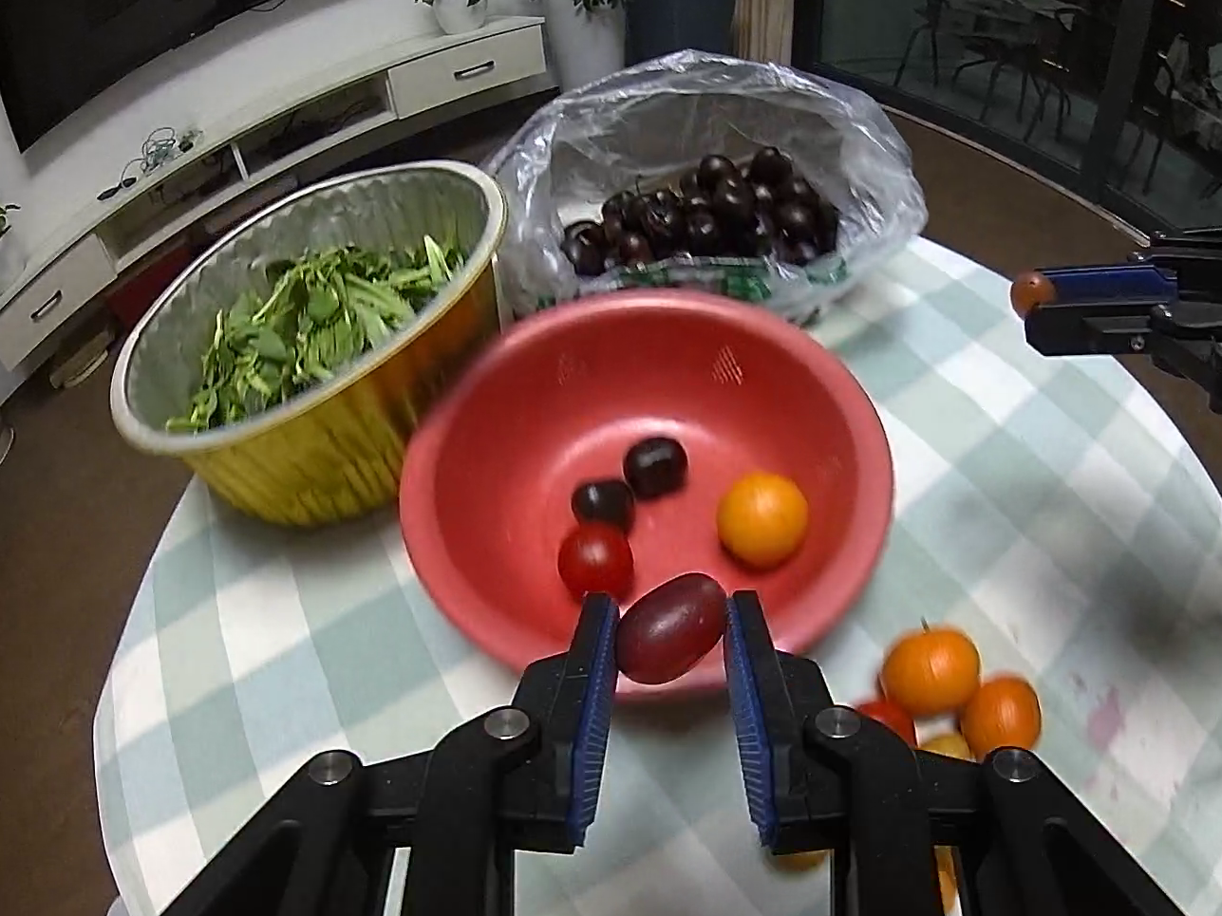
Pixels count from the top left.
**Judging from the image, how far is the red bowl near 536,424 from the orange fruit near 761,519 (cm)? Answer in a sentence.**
distance from the red bowl near 536,424 to the orange fruit near 761,519 is roughly 12.2 centimetres

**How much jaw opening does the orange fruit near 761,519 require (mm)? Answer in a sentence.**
Width-wise, the orange fruit near 761,519 comes in at 39 millimetres.

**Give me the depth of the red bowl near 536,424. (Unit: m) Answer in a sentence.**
Seen from the camera, the red bowl near 536,424 lies at a depth of 0.284 metres.

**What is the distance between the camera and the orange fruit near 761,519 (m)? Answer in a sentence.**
The distance between the lens and the orange fruit near 761,519 is 0.232 metres.

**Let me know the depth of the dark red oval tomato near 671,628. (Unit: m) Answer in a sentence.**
Along the camera's viewing axis, the dark red oval tomato near 671,628 is 0.113 metres out.

